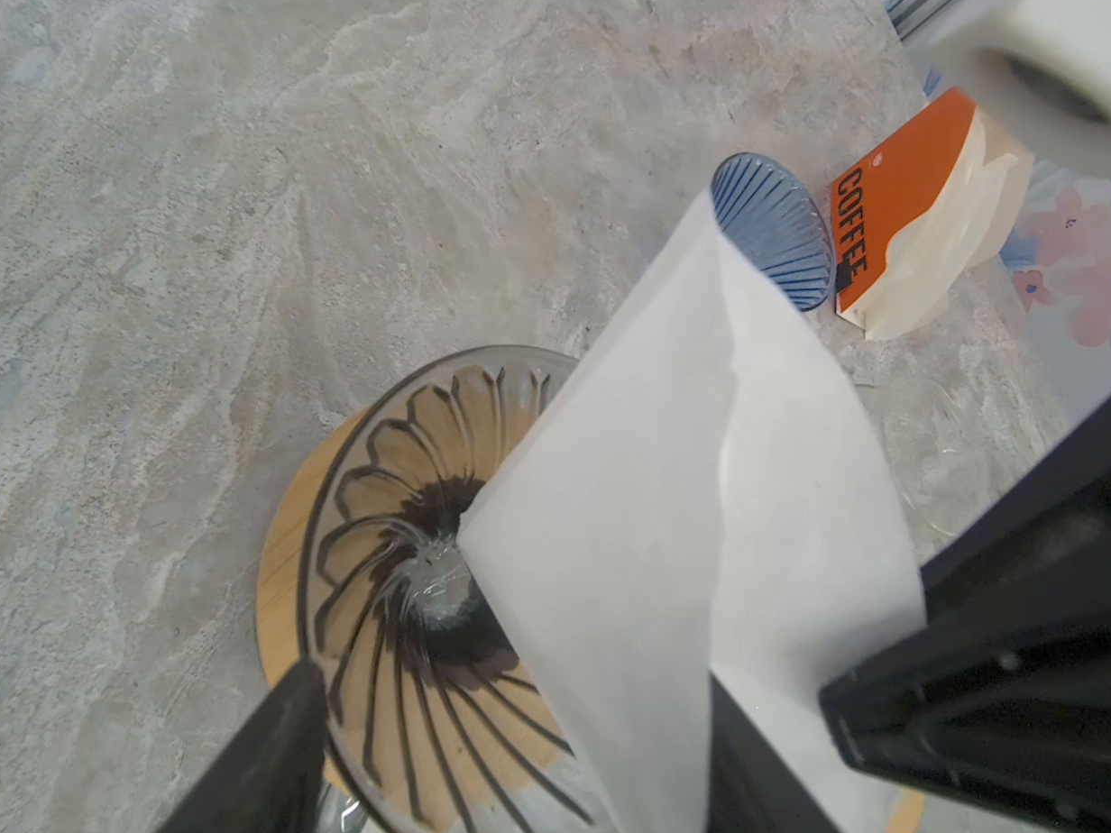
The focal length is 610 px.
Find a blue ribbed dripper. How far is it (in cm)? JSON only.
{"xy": [771, 228], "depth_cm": 38.2}
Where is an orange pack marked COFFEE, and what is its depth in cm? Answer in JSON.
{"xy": [904, 219], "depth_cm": 43.4}
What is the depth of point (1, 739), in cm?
21.8
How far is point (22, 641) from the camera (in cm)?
22.8
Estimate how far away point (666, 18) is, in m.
0.508
